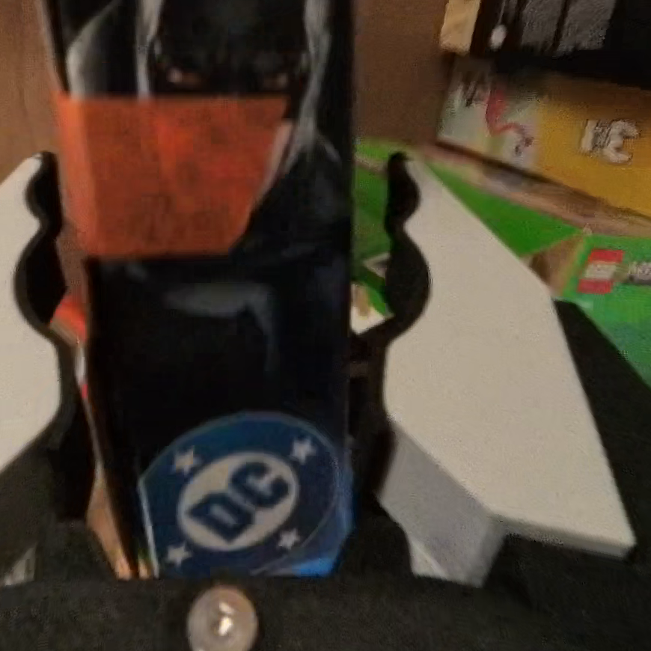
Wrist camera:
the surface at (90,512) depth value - 333 mm
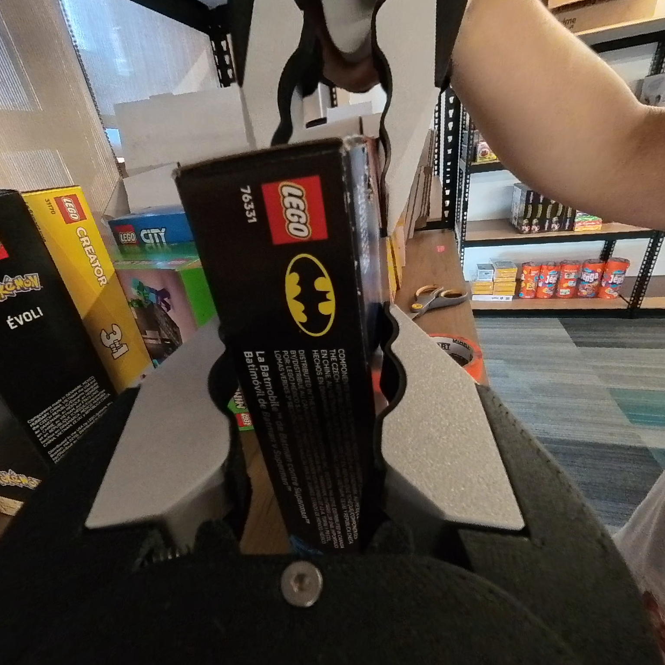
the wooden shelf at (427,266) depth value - 778 mm
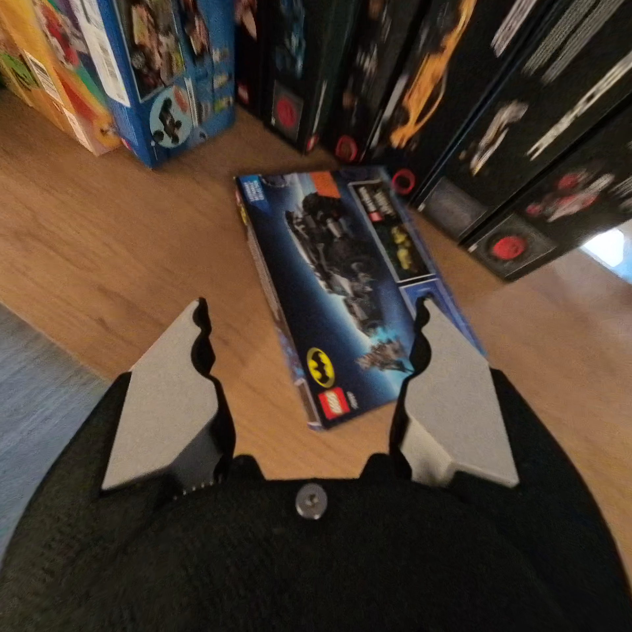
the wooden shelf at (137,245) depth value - 272 mm
